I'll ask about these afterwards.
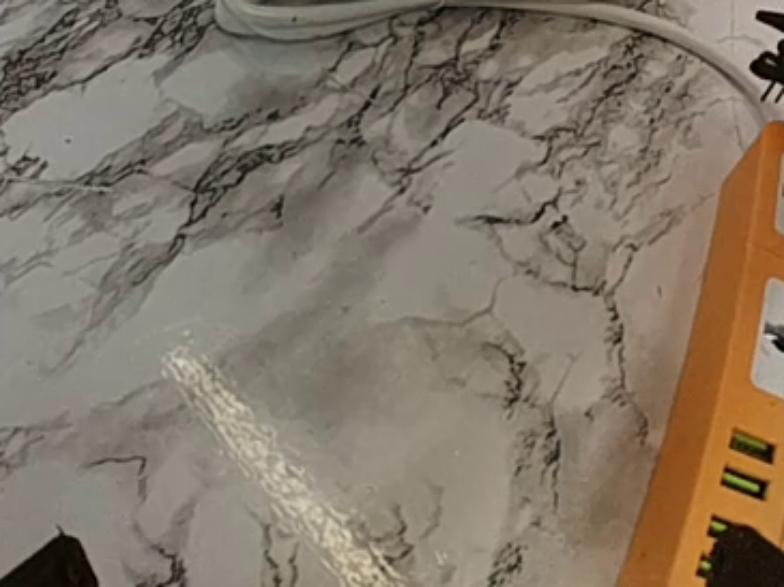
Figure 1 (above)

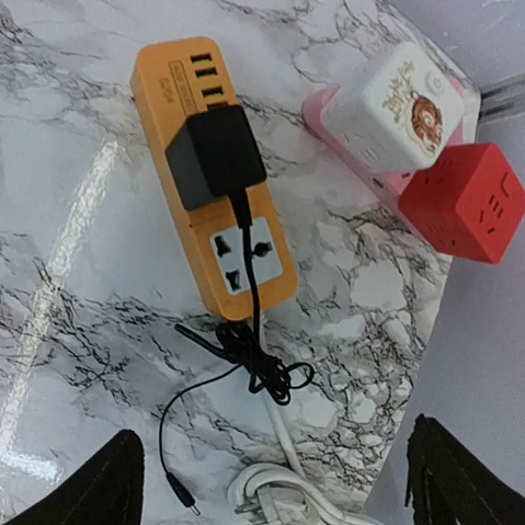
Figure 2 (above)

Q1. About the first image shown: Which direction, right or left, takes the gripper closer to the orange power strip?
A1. right

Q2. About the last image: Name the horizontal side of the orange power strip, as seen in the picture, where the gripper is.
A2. right

